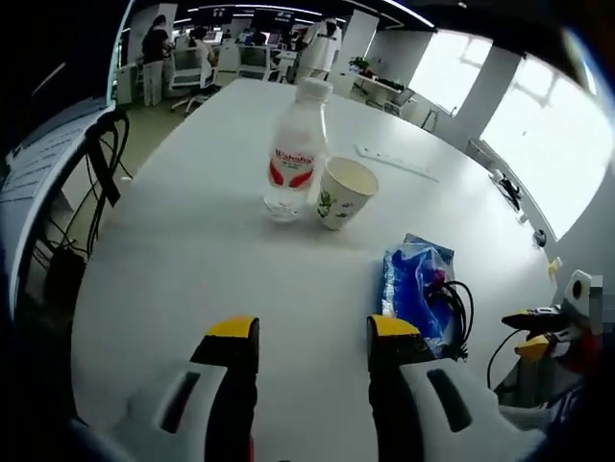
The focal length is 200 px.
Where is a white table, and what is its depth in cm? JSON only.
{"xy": [211, 250], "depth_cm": 21.2}
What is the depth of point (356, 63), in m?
2.499
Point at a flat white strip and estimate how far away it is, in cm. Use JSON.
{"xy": [396, 164], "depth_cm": 48.5}
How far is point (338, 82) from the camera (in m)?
2.378
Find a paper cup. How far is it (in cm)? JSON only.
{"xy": [343, 192], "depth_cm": 22.1}
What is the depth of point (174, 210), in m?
0.227
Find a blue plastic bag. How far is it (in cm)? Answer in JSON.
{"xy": [416, 286], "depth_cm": 21.7}
